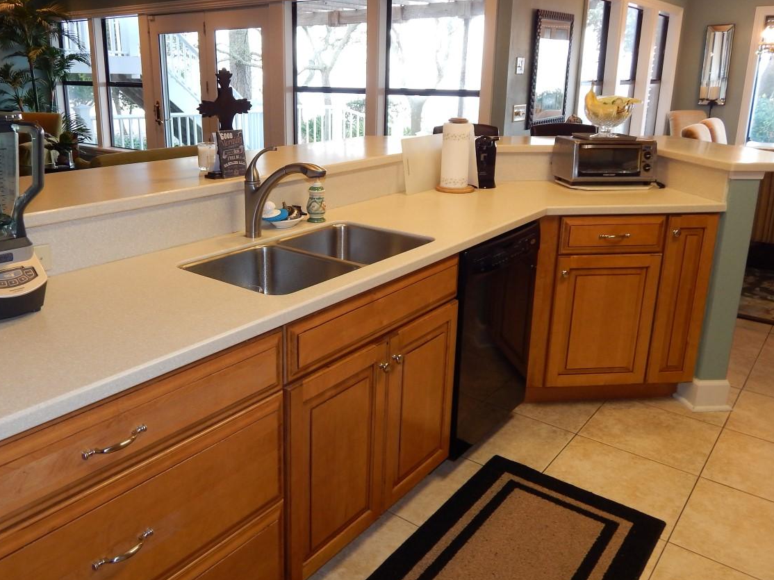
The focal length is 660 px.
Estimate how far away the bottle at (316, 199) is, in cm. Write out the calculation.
Edge pixels: (316, 180), (316, 223)
Real size ≈ 15.3 cm
Apparent size = 223 - 180 = 43 px
Depth = focal length * real size / apparent size = 660 * 15.3 / 43 = 234.8 cm
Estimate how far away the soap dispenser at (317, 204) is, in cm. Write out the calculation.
Edge pixels: (316, 180), (316, 223)
Real size ≈ 15.1 cm
Apparent size = 223 - 180 = 43 px
Depth = focal length * real size / apparent size = 660 * 15.1 / 43 = 231.8 cm
